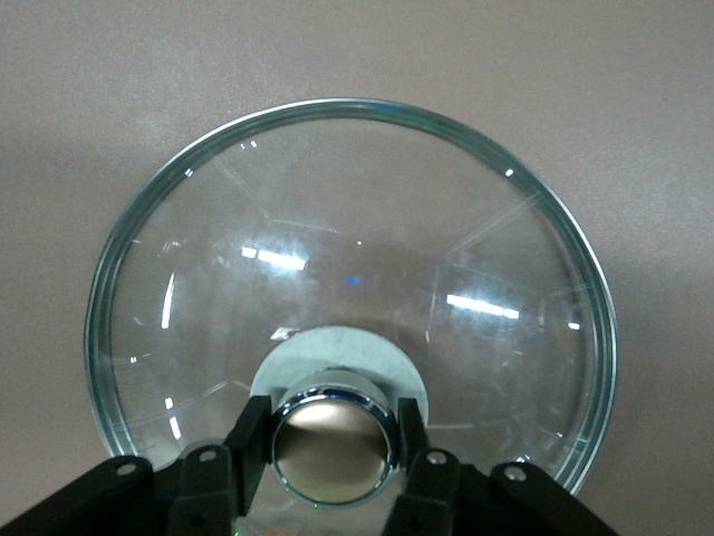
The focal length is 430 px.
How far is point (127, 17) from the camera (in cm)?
18.3
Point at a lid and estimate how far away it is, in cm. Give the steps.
Position in the image: (375, 218)
Opposite edges: (96, 273), (612, 304)
Apparent size = √((612 - 96)² + (304 - 273)²) = 517 px
Actual size ≈ 23.6 cm
Distance = focal length × actual size / apparent size = 430 × 23.6 / 517 = 19.6 cm
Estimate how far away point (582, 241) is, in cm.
19.1
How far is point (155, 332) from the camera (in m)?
0.20
